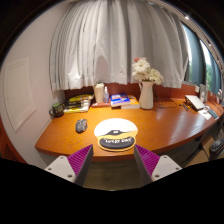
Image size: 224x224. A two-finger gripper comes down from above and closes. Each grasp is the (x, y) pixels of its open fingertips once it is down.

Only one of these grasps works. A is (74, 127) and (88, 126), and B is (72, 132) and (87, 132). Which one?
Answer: A

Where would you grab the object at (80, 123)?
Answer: [[75, 127], [87, 126]]

